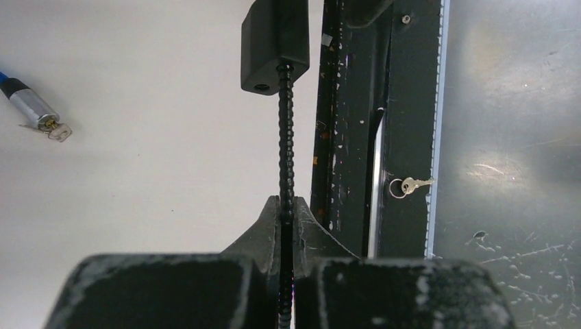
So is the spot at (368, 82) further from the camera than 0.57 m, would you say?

Nope.

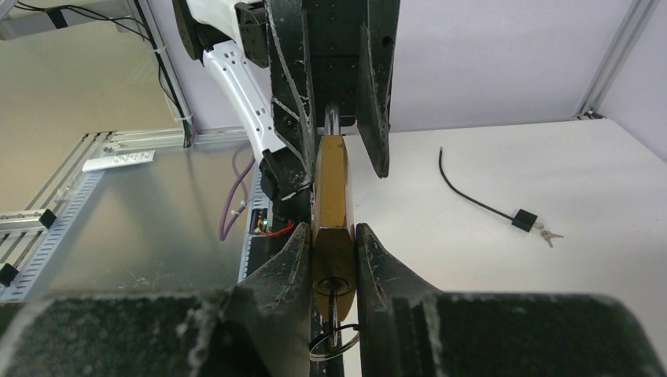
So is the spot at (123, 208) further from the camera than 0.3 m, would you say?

Yep.

